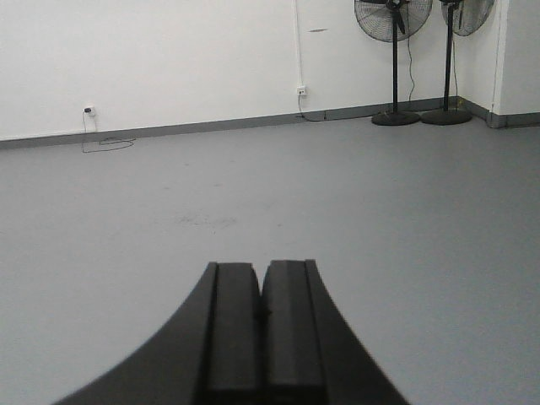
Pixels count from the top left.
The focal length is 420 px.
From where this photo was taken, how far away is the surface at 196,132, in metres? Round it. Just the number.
4.0

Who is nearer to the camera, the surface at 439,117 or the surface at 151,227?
surface at 151,227

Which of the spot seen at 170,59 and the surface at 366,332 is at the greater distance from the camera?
spot seen at 170,59

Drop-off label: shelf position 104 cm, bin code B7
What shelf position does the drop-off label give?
104 cm

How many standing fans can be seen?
Two fans

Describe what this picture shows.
Dark gripper fingers point out over a bare grey floor toward a white wall with outlets, cables and black standing fans.

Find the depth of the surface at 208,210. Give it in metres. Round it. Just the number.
2.3

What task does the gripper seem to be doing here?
No clear task is going on; the gripper just faces an empty stretch of floor.

